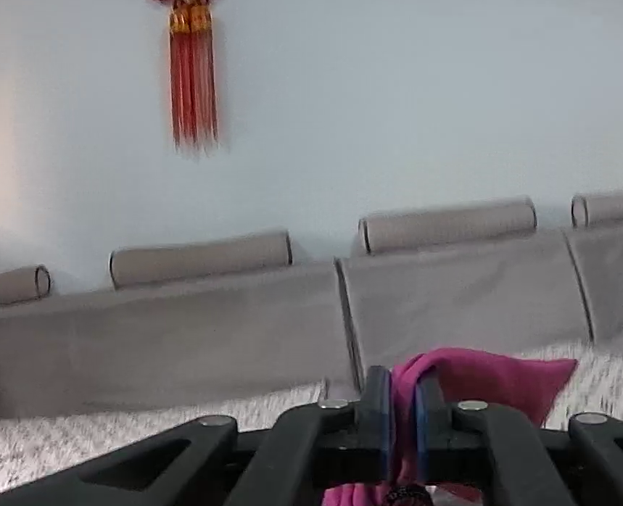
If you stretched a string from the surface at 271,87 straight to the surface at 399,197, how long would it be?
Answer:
about 0.43 metres
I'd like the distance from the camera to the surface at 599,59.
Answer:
about 1.34 metres
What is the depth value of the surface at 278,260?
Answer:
about 1.26 metres
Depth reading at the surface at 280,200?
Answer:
about 1.33 metres
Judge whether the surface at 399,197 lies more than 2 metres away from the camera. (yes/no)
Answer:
no
